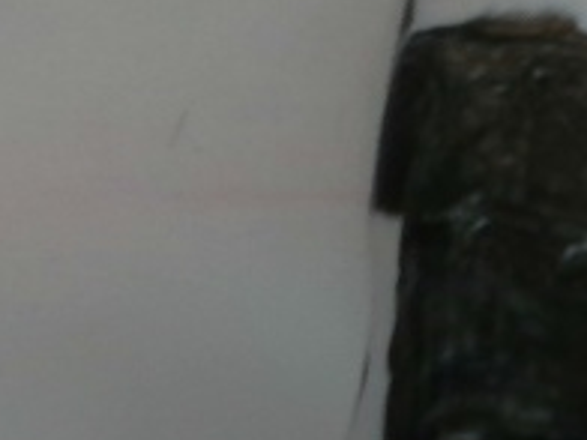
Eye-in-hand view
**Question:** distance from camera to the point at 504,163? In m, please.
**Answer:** ~0.118 meters.

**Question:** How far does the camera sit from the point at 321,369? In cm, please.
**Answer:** ~16.8 centimeters.

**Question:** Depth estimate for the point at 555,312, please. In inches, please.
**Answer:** ~4.3 inches.

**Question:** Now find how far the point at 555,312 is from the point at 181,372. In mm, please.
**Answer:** ~73 millimeters.

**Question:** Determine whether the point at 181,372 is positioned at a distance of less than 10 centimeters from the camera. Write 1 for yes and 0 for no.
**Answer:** 0

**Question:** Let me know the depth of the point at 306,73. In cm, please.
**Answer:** ~17.1 centimeters.

